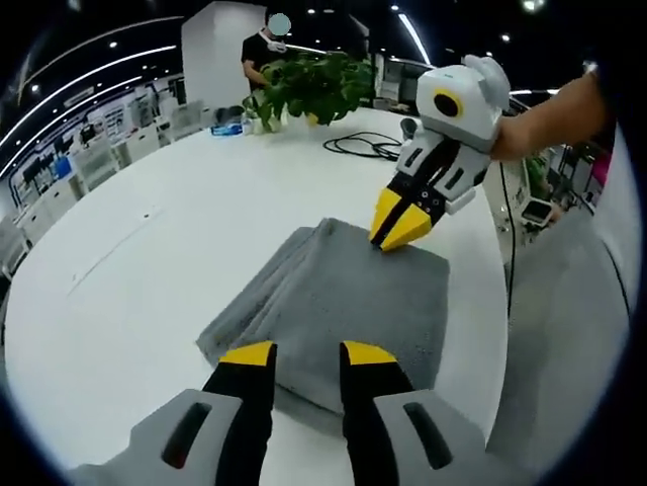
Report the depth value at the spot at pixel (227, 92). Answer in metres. 2.188 metres
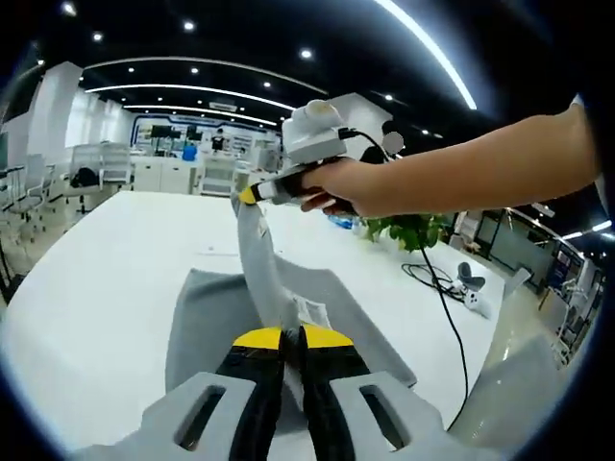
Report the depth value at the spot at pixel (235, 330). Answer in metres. 0.279 metres
